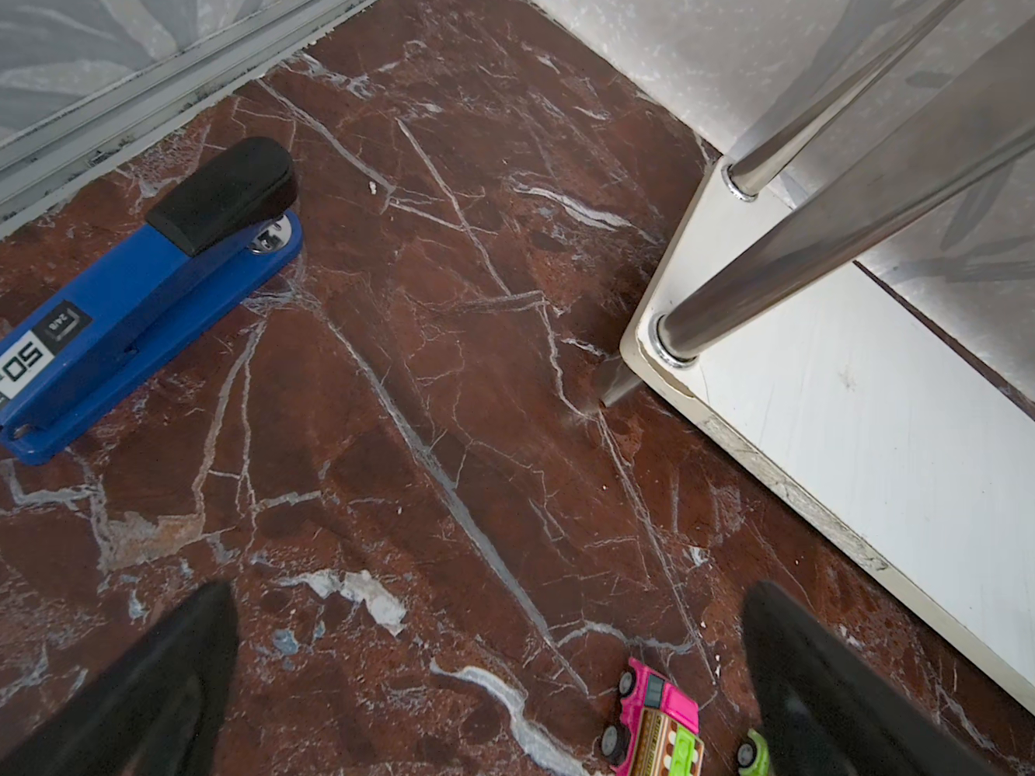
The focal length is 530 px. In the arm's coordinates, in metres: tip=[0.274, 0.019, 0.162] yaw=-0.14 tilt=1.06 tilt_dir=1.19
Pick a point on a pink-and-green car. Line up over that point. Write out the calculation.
Pink-and-green car: pixel (655, 725)
Where the gripper would land: (337, 644)
Offset right in the picture ≈ 0.130 m
Offset up in the picture ≈ -0.029 m
Picture right, in the arm's axes = (cos(yaw), sin(yaw)) = (cos(-0.14), sin(-0.14)) = (0.990, -0.140)
Picture up, in the arm's axes = (-sin(yaw), cos(yaw)) = (0.140, 0.990)
Move = offset right × picture right + offset up × picture up = 0.130 × (0.990, -0.140) + (-0.029) × (0.140, 0.990) = (0.125, -0.047) m
Target = tip + move = (0.274, 0.019) + (0.125, -0.047) = (0.399, -0.028) m
Length of the move = √(0.125² + (-0.047)²) = 0.134 m
Already lined up (within 0.02 m)? 0.134 ≥ 0.02, so no
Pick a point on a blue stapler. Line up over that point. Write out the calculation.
Blue stapler: pixel (130, 306)
Where the gripper would land: (337, 644)
Offset right in the picture ≈ -0.100 m
Offset up in the picture ≈ 0.103 m
Picture right, in the arm's axes = (cos(yaw), sin(yaw)) = (cos(-0.14), sin(-0.14)) = (0.990, -0.140)
Picture up, in the arm's axes = (-sin(yaw), cos(yaw)) = (0.140, 0.990)
Move = offset right × picture right + offset up × picture up = -0.100 × (0.990, -0.140) + 0.103 × (0.140, 0.990) = (-0.085, 0.116) m
Target = tip + move = (0.274, 0.019) + (-0.085, 0.116) = (0.189, 0.135) m
Length of the move = √((-0.085)² + 0.116²) = 0.144 m
Already lined up (within 0.02 m)? 0.144 ≥ 0.02, so no
